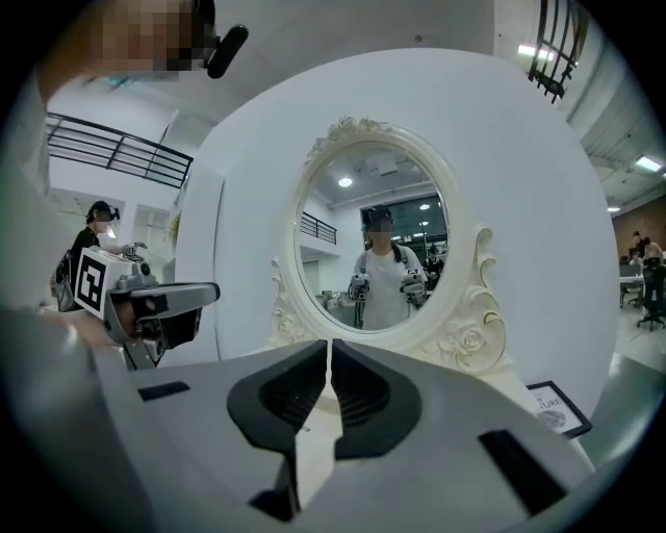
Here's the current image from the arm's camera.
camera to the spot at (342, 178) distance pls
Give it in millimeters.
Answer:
476 millimetres
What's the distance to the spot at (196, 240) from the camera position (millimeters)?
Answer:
793 millimetres
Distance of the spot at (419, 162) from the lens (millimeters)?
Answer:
336 millimetres
